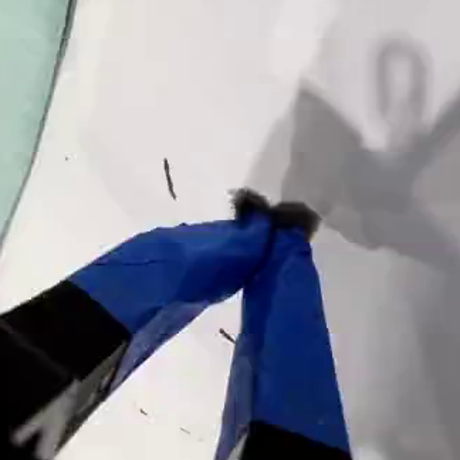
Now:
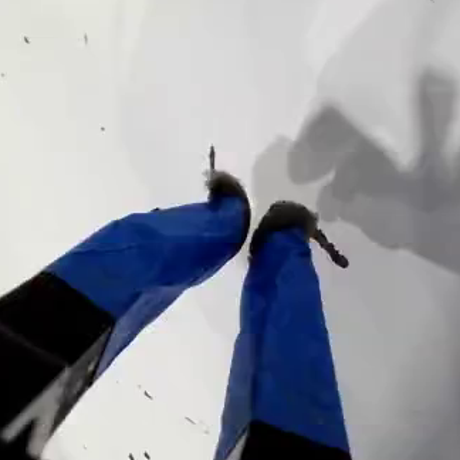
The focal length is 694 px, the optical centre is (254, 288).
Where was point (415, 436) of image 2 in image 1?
[388, 398]
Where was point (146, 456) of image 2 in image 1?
out of view
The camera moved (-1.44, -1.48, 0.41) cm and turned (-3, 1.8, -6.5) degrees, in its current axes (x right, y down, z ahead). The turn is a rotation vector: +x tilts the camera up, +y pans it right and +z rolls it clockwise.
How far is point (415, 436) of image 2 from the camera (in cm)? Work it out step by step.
Match in image 1: (388, 398)
Lens distortion: small
Without the rotation = (388, 398) rotated by (3, -1.8, 6.5) degrees = (354, 374)
Shift in y = 374 - 436 = -62 px
Pixels from centre = 374 - 288 = 86 px
Depth = (focal length · move down - pixels from centre · move ahead) / shift = (694 · (-1.48) - 86 · 0.41) / (-62) = (-1027.12 - 35.26) / (-62) = -1062.38 / (-62) = 17.1 cm
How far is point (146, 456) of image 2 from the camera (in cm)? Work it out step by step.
Match in image 1: out of view, so can't triangulate
Depth by eye ≈ 26.5 cm
